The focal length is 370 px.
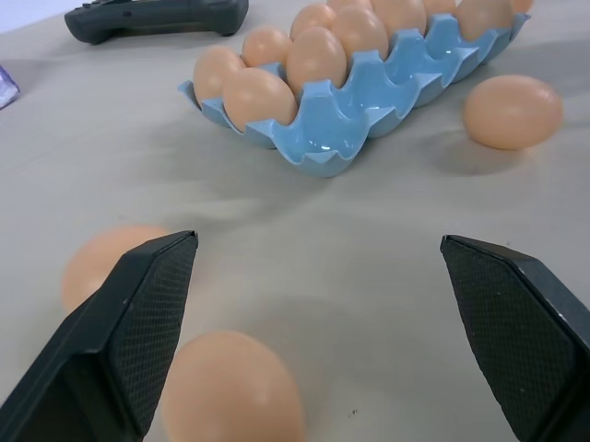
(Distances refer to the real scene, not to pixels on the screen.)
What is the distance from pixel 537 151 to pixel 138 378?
0.754 feet

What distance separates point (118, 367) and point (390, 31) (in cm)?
28.5

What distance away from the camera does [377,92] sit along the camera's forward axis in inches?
9.20

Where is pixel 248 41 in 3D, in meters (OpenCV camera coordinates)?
(-0.032, -0.125, 0.249)

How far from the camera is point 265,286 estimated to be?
0.161m

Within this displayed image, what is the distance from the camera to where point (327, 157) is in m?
0.192

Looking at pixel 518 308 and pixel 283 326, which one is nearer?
pixel 518 308

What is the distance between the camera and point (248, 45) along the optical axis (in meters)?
0.249

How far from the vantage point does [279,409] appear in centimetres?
11.0

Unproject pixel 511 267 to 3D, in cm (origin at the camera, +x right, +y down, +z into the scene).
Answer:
(4.4, 0.9, 7.4)

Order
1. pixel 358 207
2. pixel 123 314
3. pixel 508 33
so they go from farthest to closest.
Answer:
pixel 508 33 → pixel 358 207 → pixel 123 314

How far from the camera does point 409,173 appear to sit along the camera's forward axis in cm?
20.9

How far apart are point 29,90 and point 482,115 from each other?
0.458 meters

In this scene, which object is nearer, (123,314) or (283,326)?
(123,314)

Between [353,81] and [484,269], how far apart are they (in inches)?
7.19

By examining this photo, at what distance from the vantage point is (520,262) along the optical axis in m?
0.074

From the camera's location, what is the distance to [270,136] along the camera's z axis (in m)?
0.200

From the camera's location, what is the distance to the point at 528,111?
0.623ft

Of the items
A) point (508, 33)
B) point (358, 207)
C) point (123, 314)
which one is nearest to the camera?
point (123, 314)

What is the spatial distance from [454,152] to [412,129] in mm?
36

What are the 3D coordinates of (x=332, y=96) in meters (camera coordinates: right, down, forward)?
(0.022, -0.075, 0.215)

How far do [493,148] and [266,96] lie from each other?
13.7cm

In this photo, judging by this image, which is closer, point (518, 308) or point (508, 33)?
point (518, 308)
